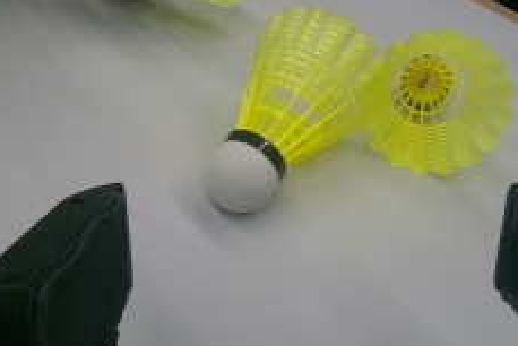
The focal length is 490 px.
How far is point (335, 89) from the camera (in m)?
0.189
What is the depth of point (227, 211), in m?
0.186
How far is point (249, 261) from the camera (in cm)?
17.0
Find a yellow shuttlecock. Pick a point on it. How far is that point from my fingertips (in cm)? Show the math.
Where the fingertips would meet: at (311, 216), depth ≈ 11.2 cm
Yellow shuttlecock: at (442, 87), depth ≈ 24.9 cm
Forward = object depth - fingertip depth = 24.9 - 11.2 = 13.7 cm
Right of the fingertips ≈ 7.8 cm
Down from the fingertips ≈ -5.6 cm
Total distance = √(forward² + right² + down²) = √(13.7² + 7.8² + (-5.6)²) = 16.7 cm
